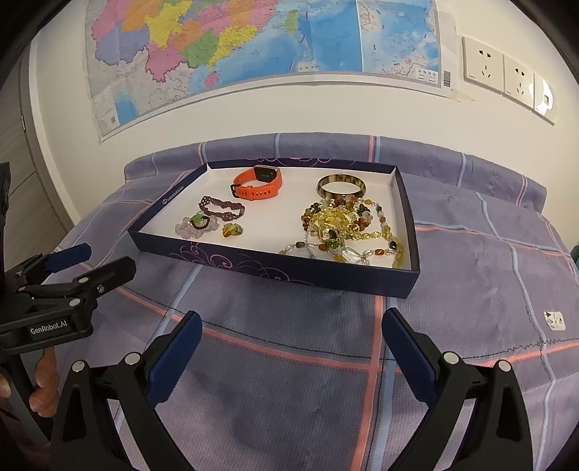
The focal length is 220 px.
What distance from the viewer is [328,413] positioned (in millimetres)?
102

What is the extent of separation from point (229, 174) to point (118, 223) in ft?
0.684

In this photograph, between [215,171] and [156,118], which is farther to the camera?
[156,118]

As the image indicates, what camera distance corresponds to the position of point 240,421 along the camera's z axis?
0.102 m

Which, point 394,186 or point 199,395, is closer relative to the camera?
point 199,395

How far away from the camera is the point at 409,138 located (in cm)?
30.3

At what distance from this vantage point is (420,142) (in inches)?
11.79

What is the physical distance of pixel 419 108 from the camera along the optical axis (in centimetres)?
26.3

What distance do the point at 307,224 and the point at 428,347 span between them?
16.8 centimetres

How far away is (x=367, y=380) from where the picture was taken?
0.114 metres

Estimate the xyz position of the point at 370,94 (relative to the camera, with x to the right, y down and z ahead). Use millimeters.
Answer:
(128, -252, 276)

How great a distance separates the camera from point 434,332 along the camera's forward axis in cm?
12.6

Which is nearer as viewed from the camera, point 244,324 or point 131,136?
point 244,324

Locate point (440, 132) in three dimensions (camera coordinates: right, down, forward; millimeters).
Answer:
(254, -201, 274)

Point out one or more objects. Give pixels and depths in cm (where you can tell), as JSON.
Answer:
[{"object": "bangle", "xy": [341, 186]}, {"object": "purple plaid bed", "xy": [470, 232], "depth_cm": 18.9}]

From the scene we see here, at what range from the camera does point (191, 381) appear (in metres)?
0.121

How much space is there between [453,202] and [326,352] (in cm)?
24.9

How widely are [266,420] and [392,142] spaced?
1.277 ft
